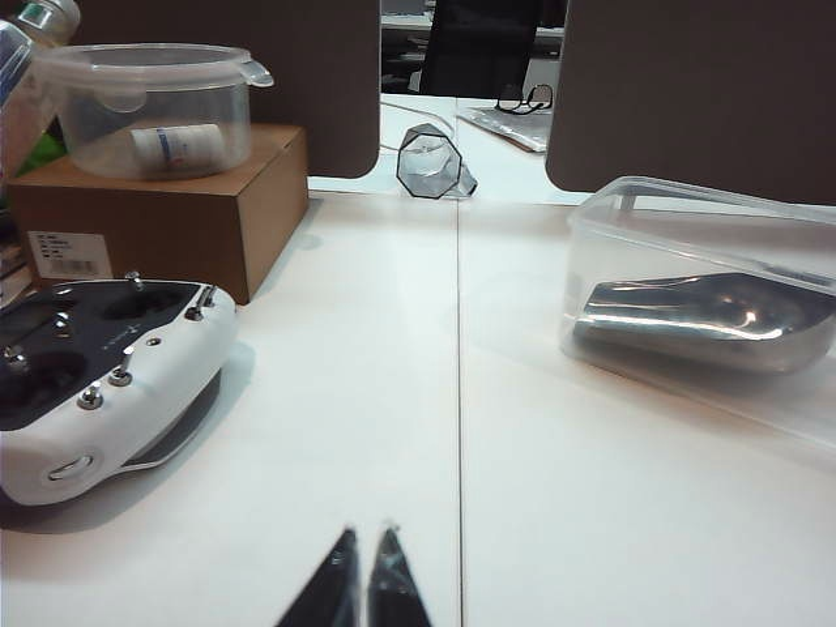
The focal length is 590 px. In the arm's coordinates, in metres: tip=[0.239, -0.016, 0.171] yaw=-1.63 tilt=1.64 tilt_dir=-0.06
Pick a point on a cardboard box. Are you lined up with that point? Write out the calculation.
Cardboard box: pixel (170, 208)
Spot straight below the gripper: below the image
Error right in the image: about -0.185 m
Error up in the image: about 0.368 m
Image right, in the arm's axes = (cos(yaw), sin(yaw)) = (cos(-1.63), sin(-1.63)) = (-0.059, -0.998)
Image up, in the arm's axes = (-sin(yaw), cos(yaw)) = (0.998, -0.059)
Move = error right * image right + error up * image up = -0.185 * (-0.059, -0.998) + 0.368 * (0.998, -0.059) = (0.378, 0.163) m
Goal = tip + move = (0.239, -0.016) + (0.378, 0.163) = (0.617, 0.147) m
Distance to move = sqrt(0.378^2 + 0.163^2) = 0.412 m
Lined up (within 0.02 m)? 0.412 >= 0.02, so no
